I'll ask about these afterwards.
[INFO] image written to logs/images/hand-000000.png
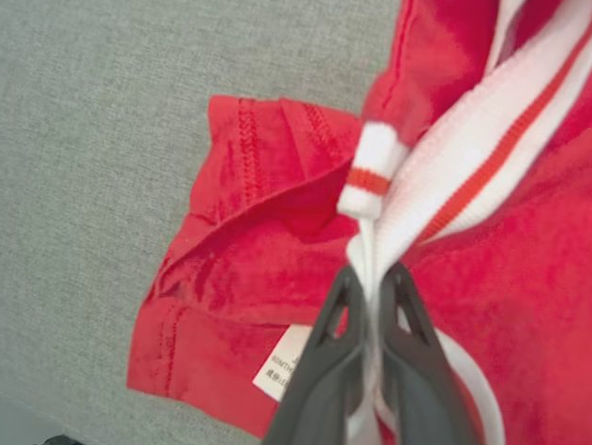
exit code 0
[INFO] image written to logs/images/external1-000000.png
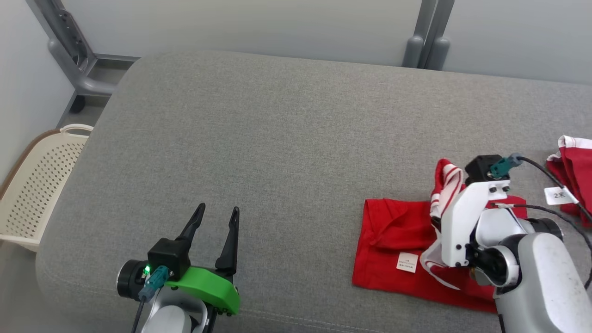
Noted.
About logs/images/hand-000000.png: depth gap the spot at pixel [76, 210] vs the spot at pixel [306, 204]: 6.9 centimeters
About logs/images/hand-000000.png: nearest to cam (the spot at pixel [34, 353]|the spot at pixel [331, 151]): the spot at pixel [331, 151]
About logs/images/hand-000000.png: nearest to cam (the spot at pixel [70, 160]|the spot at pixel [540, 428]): the spot at pixel [540, 428]
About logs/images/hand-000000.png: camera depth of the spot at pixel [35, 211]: 23.8 centimeters
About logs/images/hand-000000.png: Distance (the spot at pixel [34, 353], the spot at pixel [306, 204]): 17.5 centimeters
